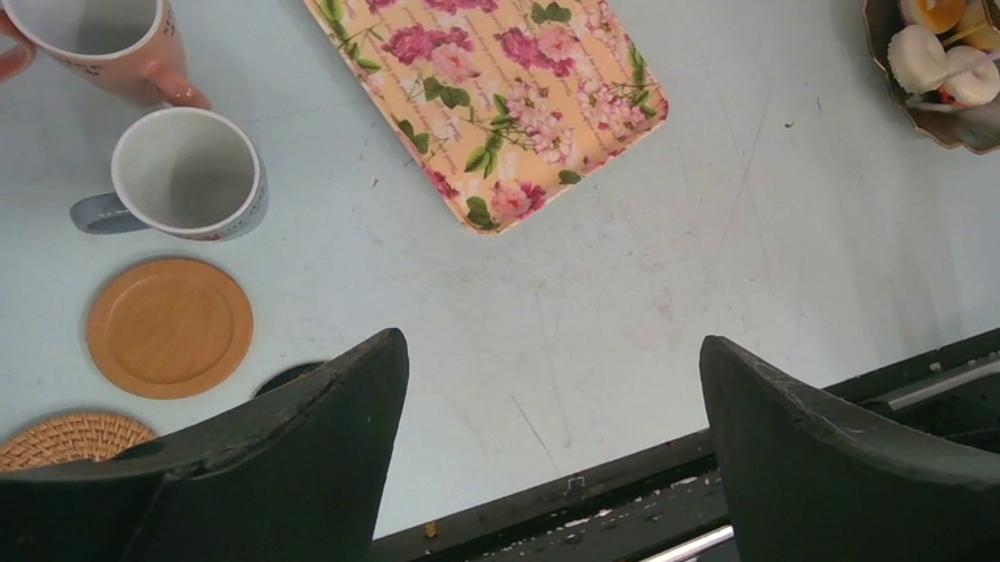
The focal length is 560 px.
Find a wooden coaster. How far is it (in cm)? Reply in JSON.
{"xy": [171, 318], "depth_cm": 35.3}
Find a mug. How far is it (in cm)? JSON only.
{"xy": [86, 12], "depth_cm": 31.3}
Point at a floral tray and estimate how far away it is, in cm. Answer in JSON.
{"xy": [494, 60], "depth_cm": 44.7}
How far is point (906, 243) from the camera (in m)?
0.58
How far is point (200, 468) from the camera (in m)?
0.07
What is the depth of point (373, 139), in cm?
41.3
